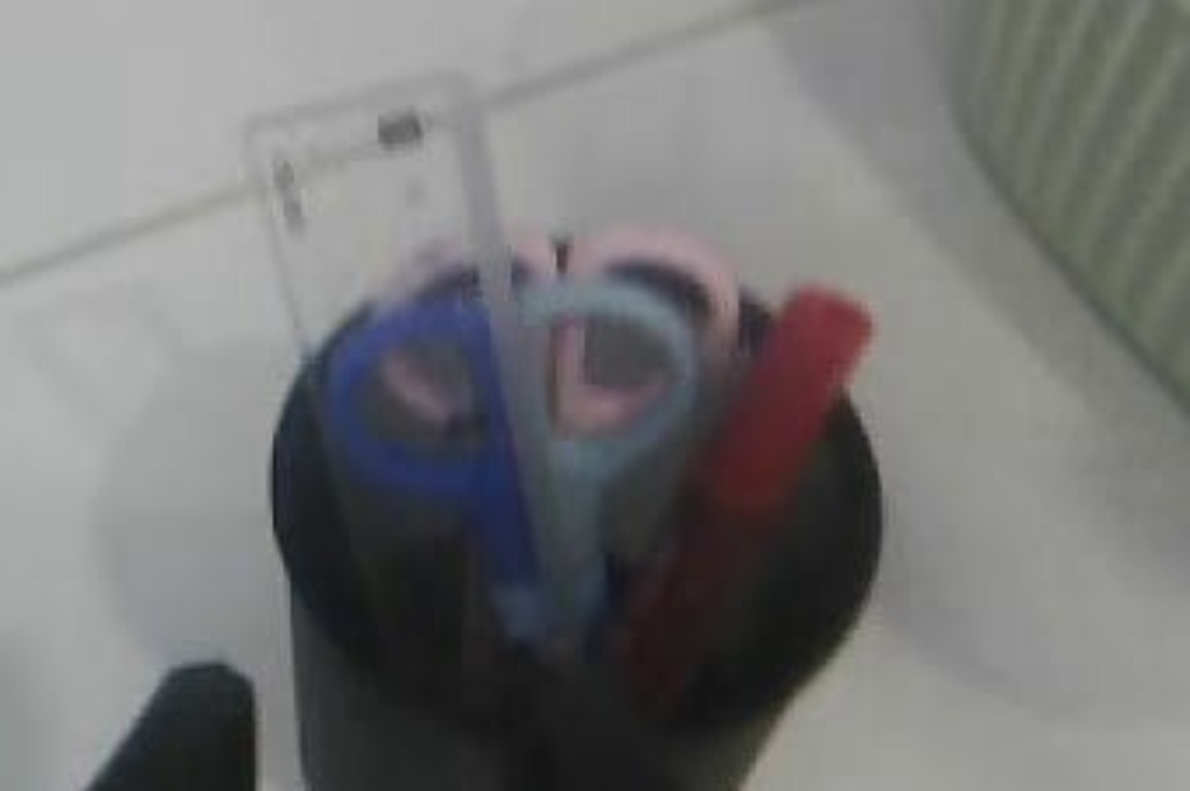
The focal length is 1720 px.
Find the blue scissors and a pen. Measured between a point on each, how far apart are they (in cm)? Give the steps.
Blue scissors: at (470, 481), depth: about 24.0 cm
Pen: at (687, 603), depth: about 23.5 cm
Difference across the image: about 3.4 cm
Depth difference = 24.0 - 23.5 = 0.5 cm
Distance = sqrt(difference across the image^2 + depth difference^2) = sqrt(3.4^2 + 0.5^2) = 3.4 cm
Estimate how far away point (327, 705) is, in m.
0.26
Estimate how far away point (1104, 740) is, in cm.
31.9
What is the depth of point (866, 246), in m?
0.38
